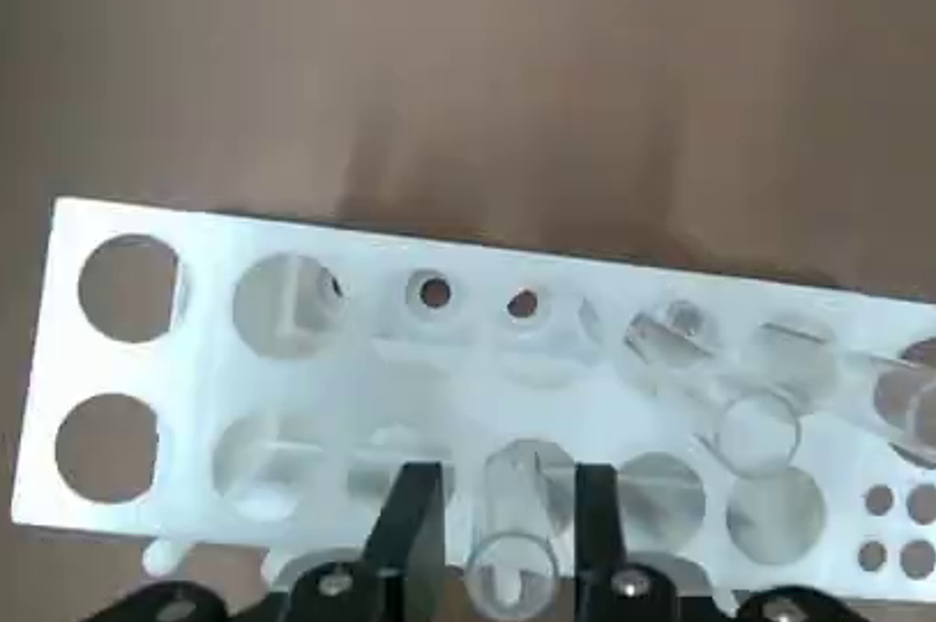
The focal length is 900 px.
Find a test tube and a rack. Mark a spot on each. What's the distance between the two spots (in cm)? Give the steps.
Test tube: at (508, 558), depth ≈ 16.6 cm
Rack: at (121, 369), depth ≈ 18.7 cm
Offset across the image ≈ 8.8 cm
Depth offset = 18.7 - 16.6 = 2.1 cm
Straight-line distance = sqrt(offset across the image^2 + depth offset^2) = sqrt(8.8^2 + 2.1^2) = 9.0 cm
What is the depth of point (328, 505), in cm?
19.3
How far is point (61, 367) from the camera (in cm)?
18.6
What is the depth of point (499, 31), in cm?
28.8
